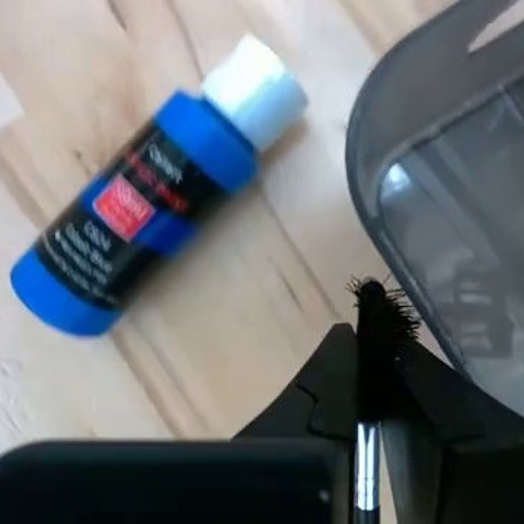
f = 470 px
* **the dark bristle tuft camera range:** 0.103 m.
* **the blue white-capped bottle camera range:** 0.130 m.
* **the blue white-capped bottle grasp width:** 0.029 m.
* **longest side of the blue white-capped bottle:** 0.099 m.
